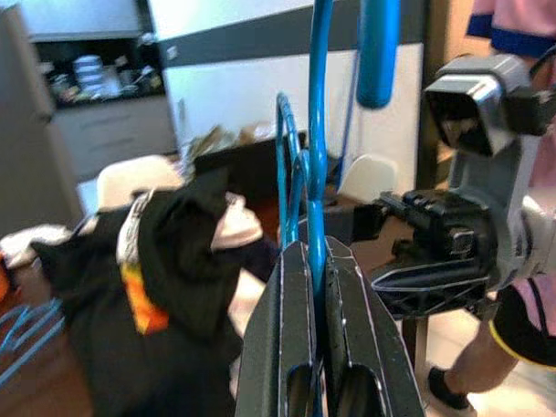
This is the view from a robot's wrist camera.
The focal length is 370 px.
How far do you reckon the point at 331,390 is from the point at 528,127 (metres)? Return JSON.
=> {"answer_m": 0.163}
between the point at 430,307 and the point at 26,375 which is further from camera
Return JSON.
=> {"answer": "point at 26,375"}
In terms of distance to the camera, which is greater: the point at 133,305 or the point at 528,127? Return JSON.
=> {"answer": "point at 133,305"}
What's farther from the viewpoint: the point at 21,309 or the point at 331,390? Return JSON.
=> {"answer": "point at 21,309"}
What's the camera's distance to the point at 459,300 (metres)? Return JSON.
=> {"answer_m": 0.194}
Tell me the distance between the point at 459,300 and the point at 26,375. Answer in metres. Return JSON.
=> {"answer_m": 0.495}
